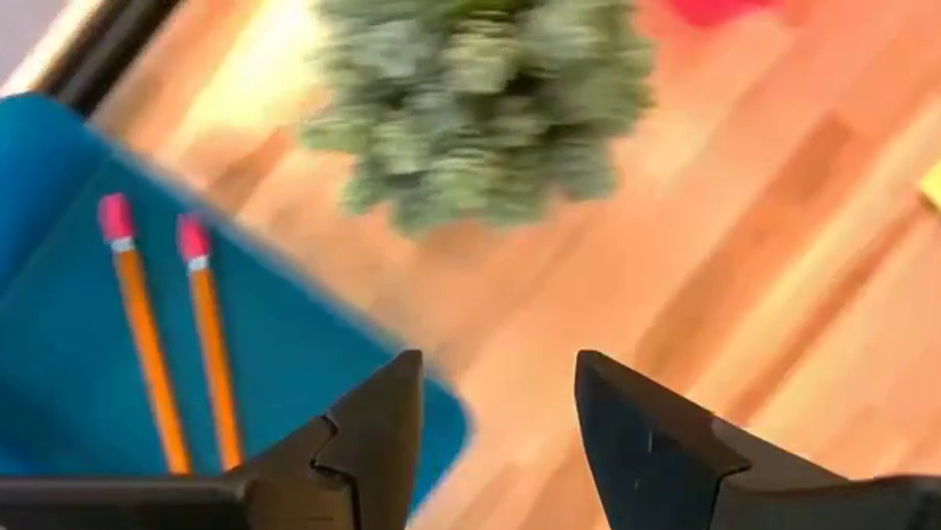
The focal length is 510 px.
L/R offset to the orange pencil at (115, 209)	Left 0.20 m
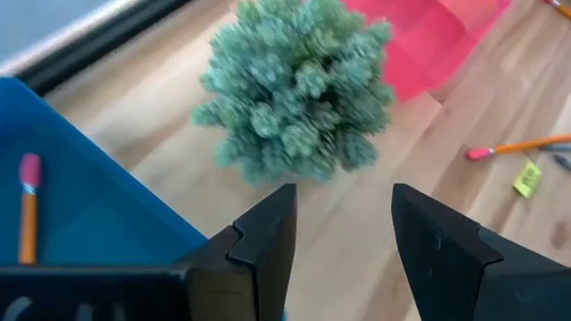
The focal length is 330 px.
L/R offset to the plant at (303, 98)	Left 0.02 m
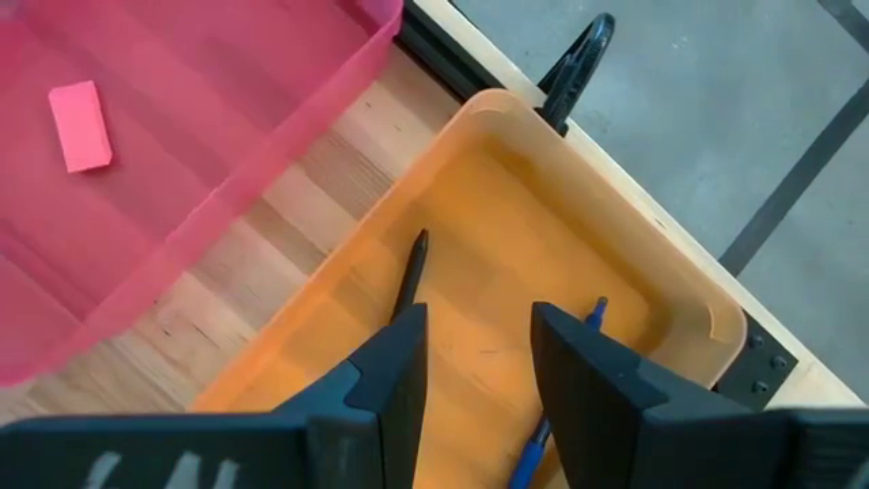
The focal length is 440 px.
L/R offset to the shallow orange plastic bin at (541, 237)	Right 0.05 m
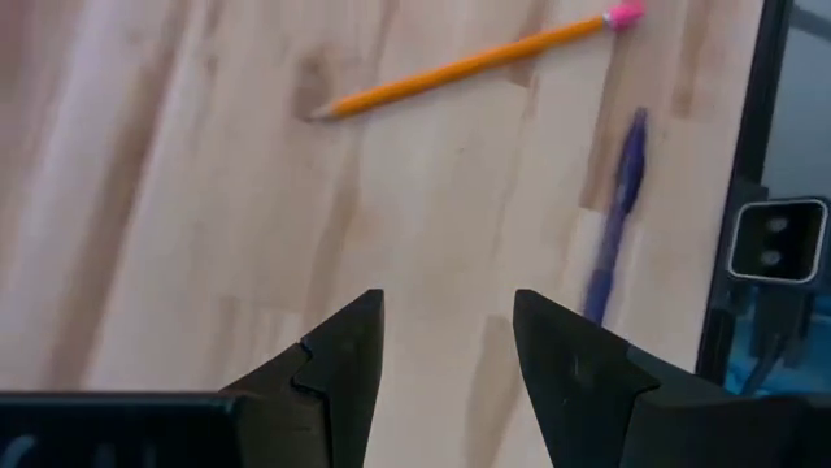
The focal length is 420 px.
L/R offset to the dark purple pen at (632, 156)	Right 0.11 m
